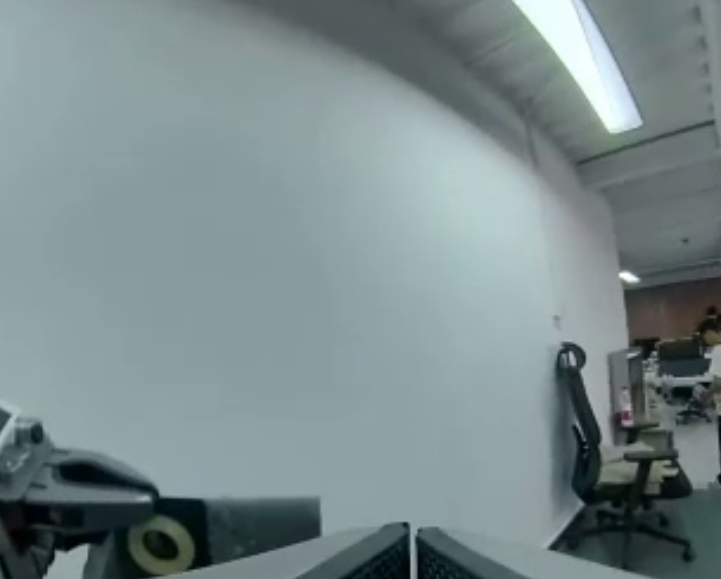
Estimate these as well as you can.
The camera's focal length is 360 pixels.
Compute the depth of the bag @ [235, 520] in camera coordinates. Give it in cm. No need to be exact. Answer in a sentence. The z-distance from the camera to the bag @ [235, 520] is 26 centimetres.
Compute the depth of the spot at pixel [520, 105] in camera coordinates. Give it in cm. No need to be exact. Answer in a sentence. The z-distance from the camera to the spot at pixel [520, 105] is 192 centimetres.
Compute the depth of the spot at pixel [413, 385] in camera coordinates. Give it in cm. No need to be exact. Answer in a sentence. The z-distance from the camera to the spot at pixel [413, 385] is 103 centimetres.
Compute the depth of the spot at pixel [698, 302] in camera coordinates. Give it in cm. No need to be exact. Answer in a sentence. The z-distance from the camera to the spot at pixel [698, 302] is 380 centimetres.
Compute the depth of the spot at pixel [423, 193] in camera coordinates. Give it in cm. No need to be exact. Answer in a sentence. The z-distance from the camera to the spot at pixel [423, 193] is 122 centimetres.
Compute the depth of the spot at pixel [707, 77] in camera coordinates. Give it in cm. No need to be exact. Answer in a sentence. The z-distance from the camera to the spot at pixel [707, 77] is 135 centimetres.
